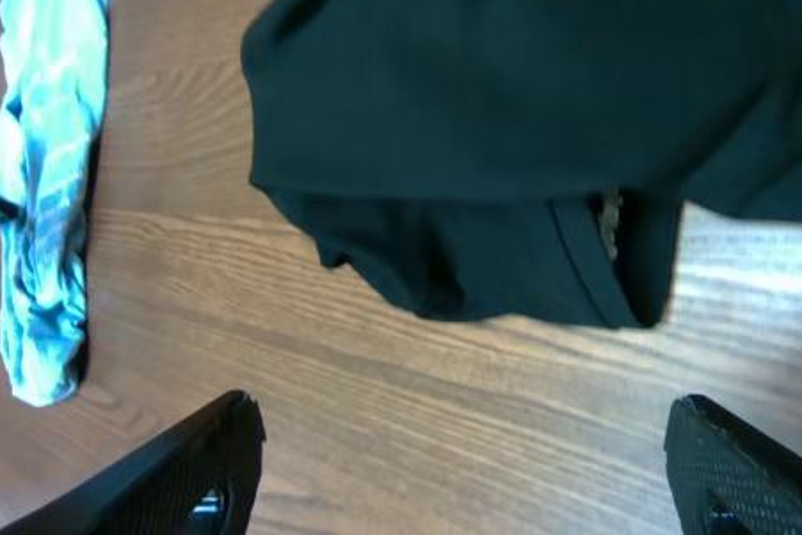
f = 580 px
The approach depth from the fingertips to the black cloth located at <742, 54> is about 12 cm.
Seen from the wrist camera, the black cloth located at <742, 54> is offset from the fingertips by 9 cm to the right.
